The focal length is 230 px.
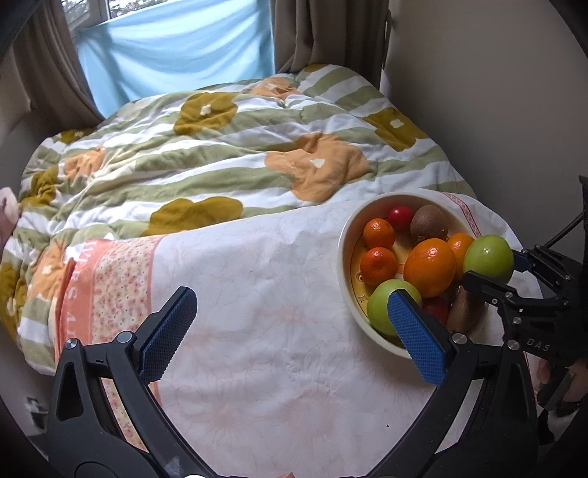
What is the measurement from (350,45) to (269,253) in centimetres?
122.5

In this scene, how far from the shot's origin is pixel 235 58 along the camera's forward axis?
99.5 centimetres

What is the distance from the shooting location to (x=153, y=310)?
207 millimetres

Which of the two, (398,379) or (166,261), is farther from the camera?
(166,261)

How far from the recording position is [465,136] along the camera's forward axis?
26.05 inches

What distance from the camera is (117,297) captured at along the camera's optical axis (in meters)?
0.21

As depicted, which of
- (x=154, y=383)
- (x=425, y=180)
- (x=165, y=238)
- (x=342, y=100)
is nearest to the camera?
(x=154, y=383)

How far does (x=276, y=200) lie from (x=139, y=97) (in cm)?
121.5

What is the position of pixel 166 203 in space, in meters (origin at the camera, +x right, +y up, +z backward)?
(-0.337, 0.058, -0.536)

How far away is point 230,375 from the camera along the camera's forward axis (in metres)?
0.17

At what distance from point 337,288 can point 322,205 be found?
0.424 ft

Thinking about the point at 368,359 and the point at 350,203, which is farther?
the point at 350,203

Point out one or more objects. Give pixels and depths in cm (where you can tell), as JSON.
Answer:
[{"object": "green-striped floral duvet", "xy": [220, 154], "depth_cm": 61.4}, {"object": "green apple", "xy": [382, 301], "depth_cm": 17.4}, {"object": "cream bowl", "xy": [346, 235], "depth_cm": 22.5}, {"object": "cable", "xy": [566, 228]}]

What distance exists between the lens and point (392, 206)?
0.26m

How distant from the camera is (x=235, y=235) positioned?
10.57 inches

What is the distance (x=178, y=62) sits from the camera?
2.975 ft

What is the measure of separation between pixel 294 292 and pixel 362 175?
449mm

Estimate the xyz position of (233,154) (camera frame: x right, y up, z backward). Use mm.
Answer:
(-170, 201, -616)
